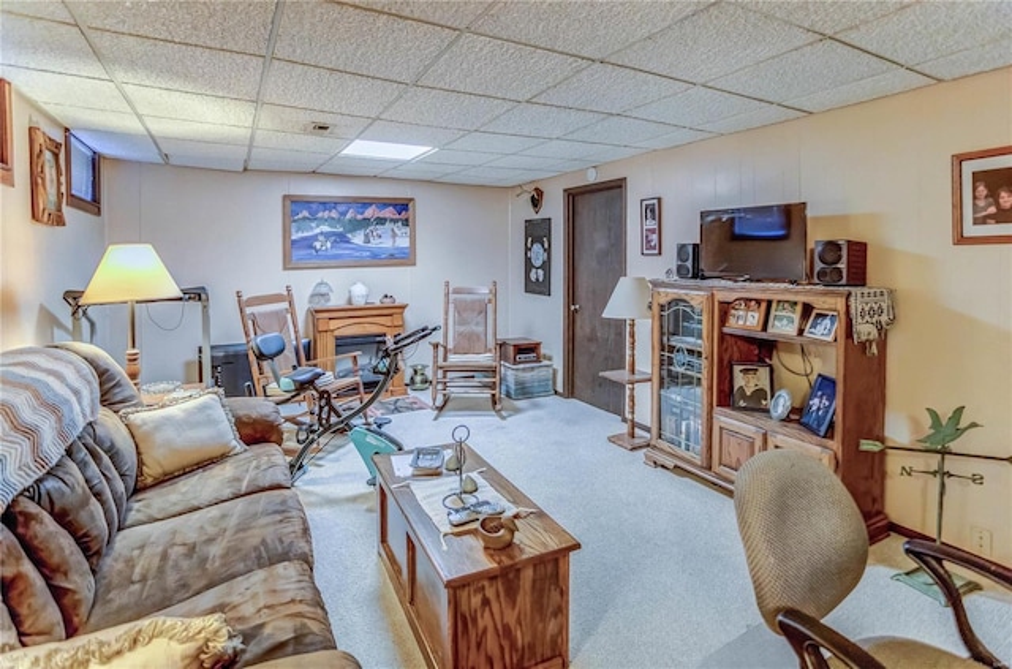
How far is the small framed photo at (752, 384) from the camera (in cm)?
346.7
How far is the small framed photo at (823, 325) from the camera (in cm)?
288.9
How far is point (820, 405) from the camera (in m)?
2.971
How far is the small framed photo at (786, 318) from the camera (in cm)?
311.7
